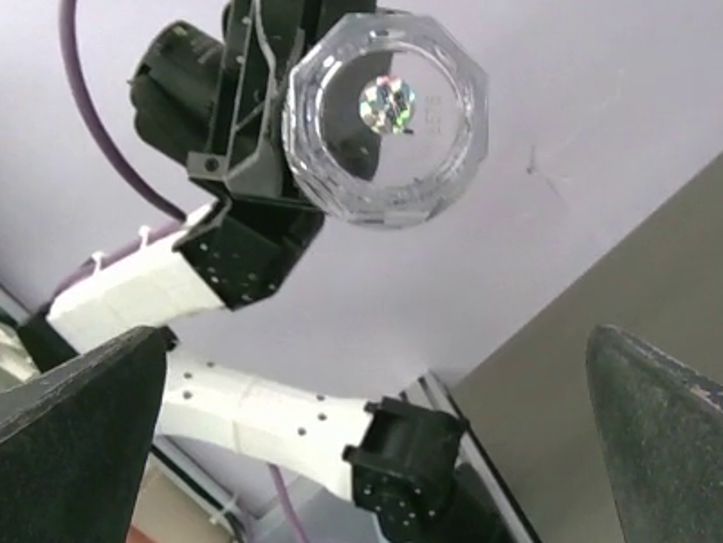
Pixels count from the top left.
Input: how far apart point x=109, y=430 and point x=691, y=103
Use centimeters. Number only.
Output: 87.7
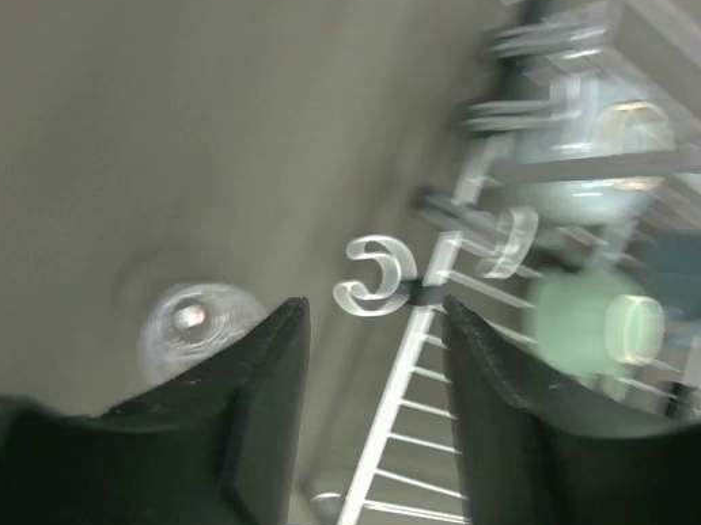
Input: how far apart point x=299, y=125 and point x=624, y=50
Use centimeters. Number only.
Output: 33.1
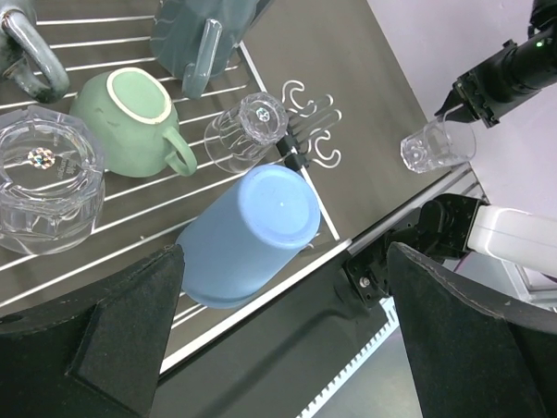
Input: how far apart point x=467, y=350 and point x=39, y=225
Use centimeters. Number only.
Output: 22.9
